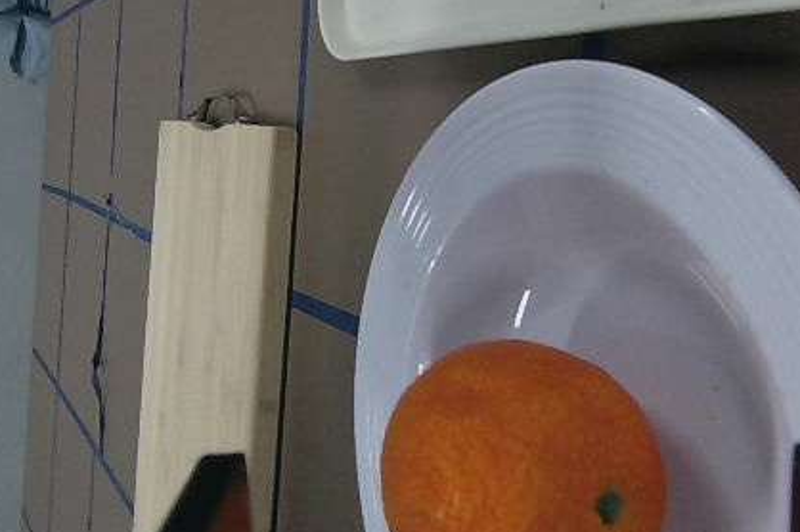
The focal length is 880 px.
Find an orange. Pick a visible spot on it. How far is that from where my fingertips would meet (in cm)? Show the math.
Where the fingertips would meet: at (517, 474), depth: about 16.0 cm
Orange: at (525, 487), depth: about 20.7 cm
Ahead = object depth - fingertip depth = 20.7 - 16.0 = 4.7 cm
Right of the fingertips: about 0.5 cm
Down from the fingertips: about 2.1 cm
Distance = sqrt(ahead^2 + right^2 + down^2) = sqrt(4.7^2 + 0.5^2 + 2.1^2) = 5.2 cm
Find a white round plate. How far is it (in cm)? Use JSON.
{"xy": [584, 213], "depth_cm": 25.6}
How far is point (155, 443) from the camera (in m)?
0.64
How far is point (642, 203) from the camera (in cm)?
22.4
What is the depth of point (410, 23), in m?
0.38
